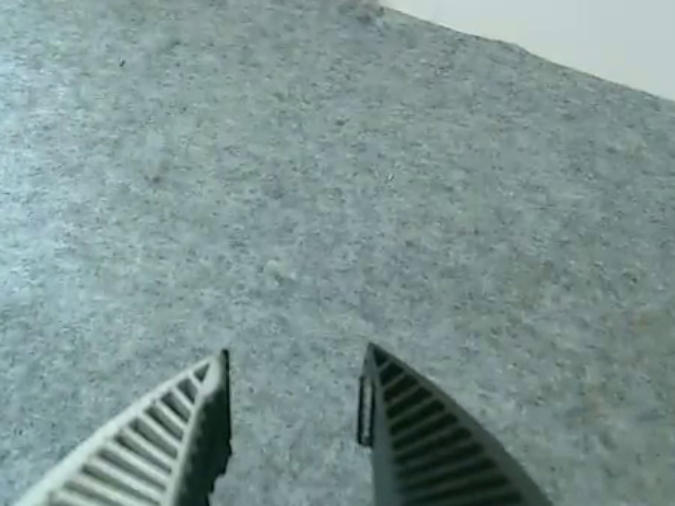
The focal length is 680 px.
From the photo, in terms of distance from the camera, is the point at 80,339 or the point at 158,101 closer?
the point at 80,339

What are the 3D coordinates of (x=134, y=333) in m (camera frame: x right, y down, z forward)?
(-0.079, 0.032, 0.263)

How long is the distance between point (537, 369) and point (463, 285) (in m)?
0.048

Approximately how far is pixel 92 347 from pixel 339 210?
0.422 ft

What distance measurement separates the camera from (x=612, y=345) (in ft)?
0.948

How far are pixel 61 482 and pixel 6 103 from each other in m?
0.310

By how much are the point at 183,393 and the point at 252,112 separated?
10.70 inches

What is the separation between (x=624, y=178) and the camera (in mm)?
365

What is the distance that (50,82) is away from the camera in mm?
364

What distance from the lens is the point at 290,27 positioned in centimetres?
42.7

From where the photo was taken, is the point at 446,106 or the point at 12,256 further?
the point at 446,106

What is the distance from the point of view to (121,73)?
376mm

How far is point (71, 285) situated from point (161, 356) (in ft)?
0.174

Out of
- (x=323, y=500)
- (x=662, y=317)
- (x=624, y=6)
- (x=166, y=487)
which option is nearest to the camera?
(x=166, y=487)

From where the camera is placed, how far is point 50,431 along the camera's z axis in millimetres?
235

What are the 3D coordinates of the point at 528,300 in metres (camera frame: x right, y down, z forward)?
(0.083, 0.021, 0.299)

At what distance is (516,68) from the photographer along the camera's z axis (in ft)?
1.388

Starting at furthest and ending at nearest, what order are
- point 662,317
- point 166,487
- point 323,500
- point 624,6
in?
point 624,6 > point 662,317 > point 323,500 > point 166,487

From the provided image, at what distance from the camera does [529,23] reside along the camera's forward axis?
1.409ft

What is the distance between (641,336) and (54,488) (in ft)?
0.864

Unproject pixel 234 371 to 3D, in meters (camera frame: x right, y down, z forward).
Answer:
(-0.039, 0.045, 0.257)

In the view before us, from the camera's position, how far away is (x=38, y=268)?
0.279 meters

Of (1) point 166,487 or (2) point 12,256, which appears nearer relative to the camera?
(1) point 166,487
